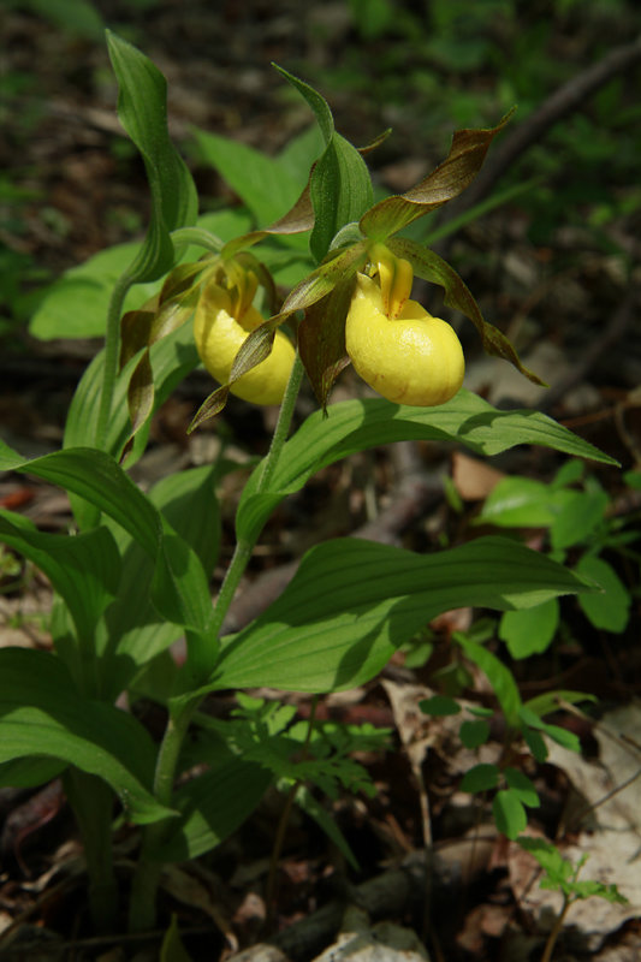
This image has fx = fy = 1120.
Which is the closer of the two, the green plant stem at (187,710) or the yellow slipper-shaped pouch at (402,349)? The yellow slipper-shaped pouch
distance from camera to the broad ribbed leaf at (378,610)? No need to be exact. 26 centimetres
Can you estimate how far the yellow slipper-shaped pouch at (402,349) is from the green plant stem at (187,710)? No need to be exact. 11 centimetres
